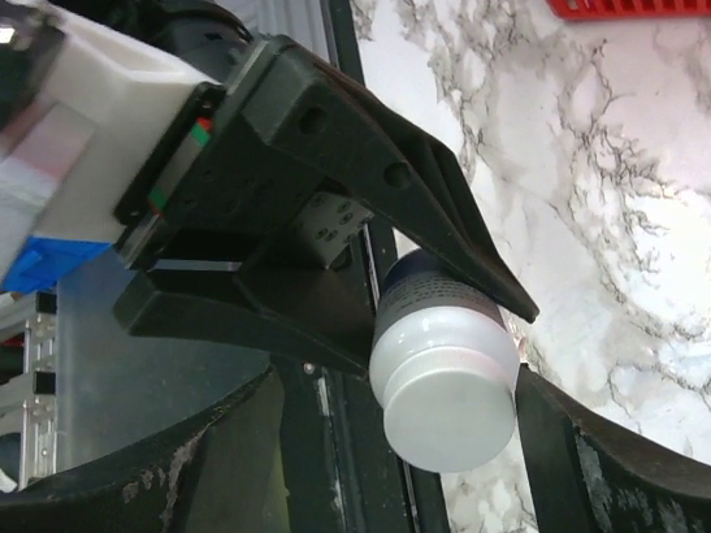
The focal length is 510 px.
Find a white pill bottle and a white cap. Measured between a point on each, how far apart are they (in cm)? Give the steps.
White pill bottle: at (443, 360), depth: about 14.4 cm
White cap: at (449, 399), depth: about 14.6 cm
Offset in the image plane: about 1.1 cm
Depth offset = 14.6 - 14.4 = 0.2 cm
Distance = sqrt(offset in the image plane^2 + depth offset^2) = sqrt(1.1^2 + 0.2^2) = 1.1 cm
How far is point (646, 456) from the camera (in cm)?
8.2
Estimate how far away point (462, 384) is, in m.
0.14
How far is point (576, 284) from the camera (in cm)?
39.0
